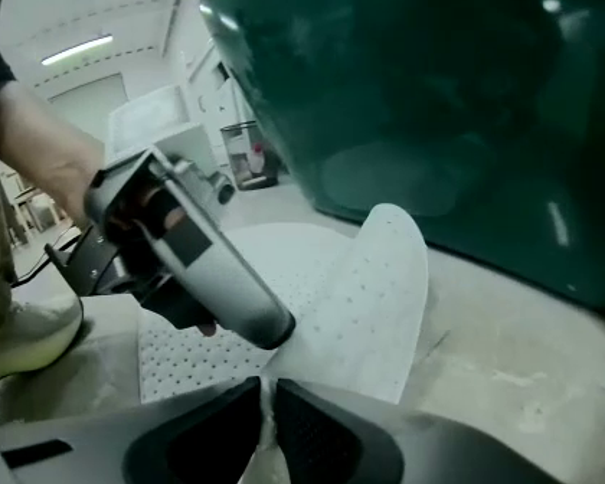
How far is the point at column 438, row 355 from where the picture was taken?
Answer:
About 8.3 inches.
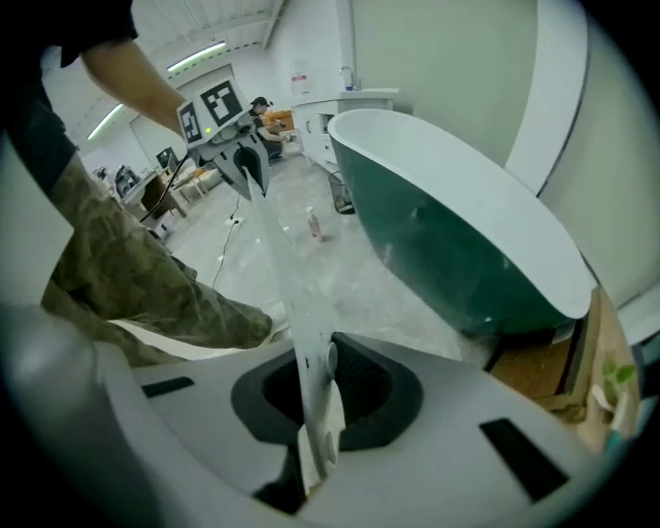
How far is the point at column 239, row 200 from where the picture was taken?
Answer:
About 63.7 inches.
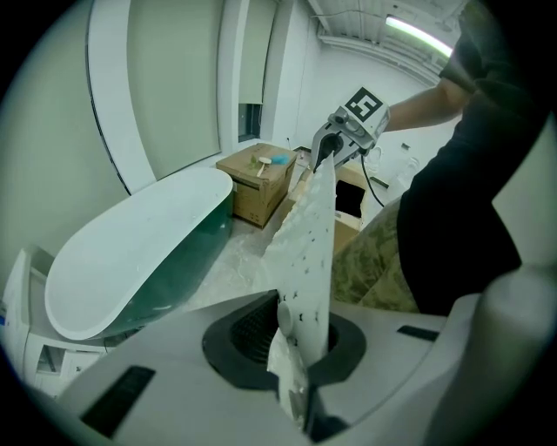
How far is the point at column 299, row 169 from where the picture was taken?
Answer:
About 103.5 inches.
